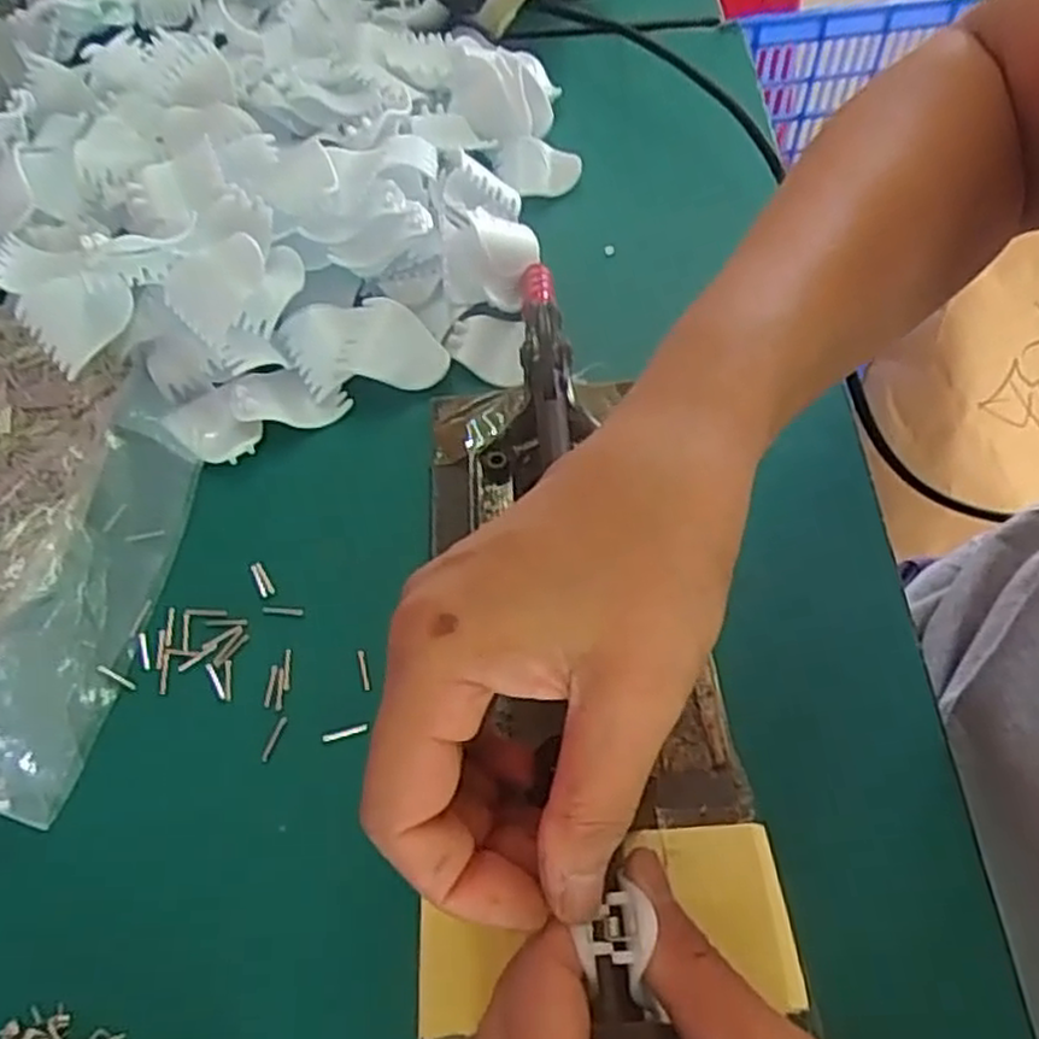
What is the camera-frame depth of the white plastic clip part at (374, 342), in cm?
37.6
